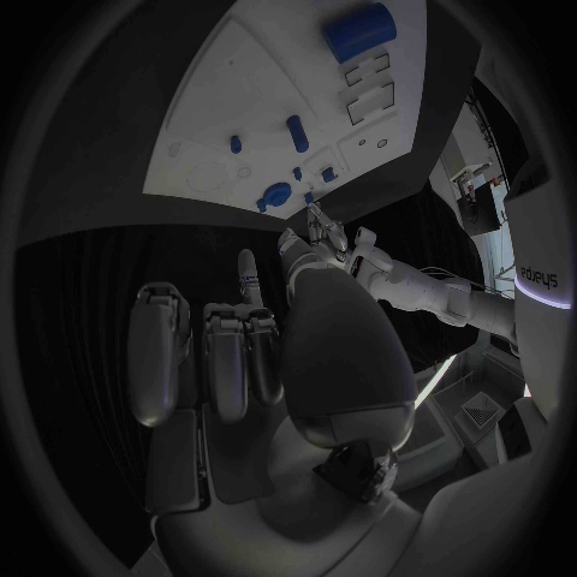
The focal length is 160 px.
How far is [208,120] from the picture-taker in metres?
0.121

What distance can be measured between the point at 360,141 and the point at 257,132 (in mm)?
182

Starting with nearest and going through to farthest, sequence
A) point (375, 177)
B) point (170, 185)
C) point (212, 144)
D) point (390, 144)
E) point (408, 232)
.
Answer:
point (212, 144), point (170, 185), point (390, 144), point (375, 177), point (408, 232)

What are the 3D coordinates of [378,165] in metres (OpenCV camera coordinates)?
(0.225, -0.237, 0.309)

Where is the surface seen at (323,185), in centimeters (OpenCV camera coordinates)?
(9.6, -20.0, 36.0)

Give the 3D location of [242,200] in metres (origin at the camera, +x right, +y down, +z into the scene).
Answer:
(-0.089, -0.147, 0.314)

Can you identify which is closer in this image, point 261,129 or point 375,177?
point 261,129

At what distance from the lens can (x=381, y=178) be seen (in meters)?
0.383

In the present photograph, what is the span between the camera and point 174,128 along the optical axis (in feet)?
0.357

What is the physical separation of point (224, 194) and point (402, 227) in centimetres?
123.6

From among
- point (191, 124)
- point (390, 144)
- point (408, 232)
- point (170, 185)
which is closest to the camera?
point (191, 124)

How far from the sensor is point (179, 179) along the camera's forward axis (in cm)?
19.1

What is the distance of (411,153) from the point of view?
10.70 inches

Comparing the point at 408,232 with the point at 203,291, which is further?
the point at 408,232

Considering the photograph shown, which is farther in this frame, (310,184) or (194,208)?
(310,184)

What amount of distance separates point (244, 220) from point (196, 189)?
19.9cm

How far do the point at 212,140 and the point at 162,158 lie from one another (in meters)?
0.070

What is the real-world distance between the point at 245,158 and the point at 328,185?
0.233 metres

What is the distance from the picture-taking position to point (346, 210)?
1.977ft

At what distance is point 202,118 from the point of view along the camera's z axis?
0.116 metres

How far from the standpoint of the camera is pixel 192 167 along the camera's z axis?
0.183m

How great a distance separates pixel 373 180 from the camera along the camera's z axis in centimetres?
39.3

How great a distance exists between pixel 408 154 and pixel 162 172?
0.503 metres
